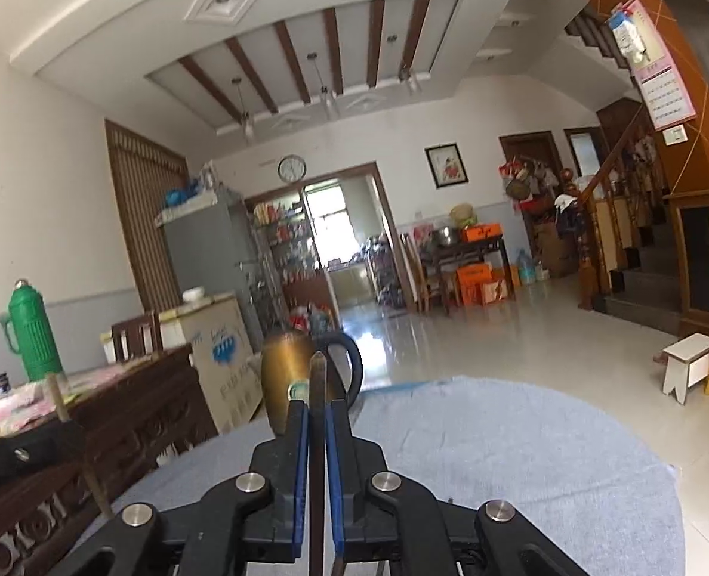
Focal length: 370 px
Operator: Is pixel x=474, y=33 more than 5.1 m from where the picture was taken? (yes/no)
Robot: no
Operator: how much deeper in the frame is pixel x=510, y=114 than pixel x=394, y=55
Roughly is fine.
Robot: 1.3 m
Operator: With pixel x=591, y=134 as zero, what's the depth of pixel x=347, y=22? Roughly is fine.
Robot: -2.1 m
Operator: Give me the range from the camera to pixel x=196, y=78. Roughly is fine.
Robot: 2.6 m
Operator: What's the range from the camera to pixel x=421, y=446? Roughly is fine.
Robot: 0.6 m
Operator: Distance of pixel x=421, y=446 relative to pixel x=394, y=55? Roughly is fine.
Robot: 3.9 m
